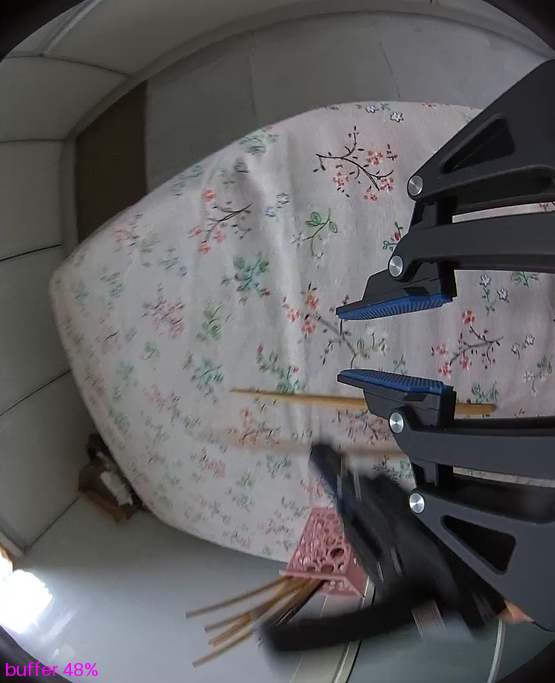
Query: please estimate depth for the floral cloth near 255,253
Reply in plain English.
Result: From the lens, the floral cloth near 255,253 is about 19.5 centimeters away.
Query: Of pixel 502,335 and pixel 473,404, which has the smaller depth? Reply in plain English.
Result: Out of pixel 502,335 and pixel 473,404, closest to the camera is pixel 502,335.
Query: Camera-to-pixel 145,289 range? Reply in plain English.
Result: The distance between the lens and pixel 145,289 is 24.4 centimeters.
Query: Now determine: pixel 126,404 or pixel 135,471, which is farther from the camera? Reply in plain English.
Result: Given pixel 126,404 and pixel 135,471, the farther one from the lens is pixel 135,471.
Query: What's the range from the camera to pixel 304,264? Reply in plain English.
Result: The range from the camera to pixel 304,264 is 18.5 centimeters.
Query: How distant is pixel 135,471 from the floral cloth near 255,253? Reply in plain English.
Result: Taking depth into account, the floral cloth near 255,253 and pixel 135,471 are 46.0 centimeters apart.
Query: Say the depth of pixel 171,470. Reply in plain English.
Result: Pixel 171,470 is at a depth of 35.8 centimeters.
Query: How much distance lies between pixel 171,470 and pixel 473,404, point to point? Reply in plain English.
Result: From pixel 171,470 to pixel 473,404 it is 40.7 centimeters.
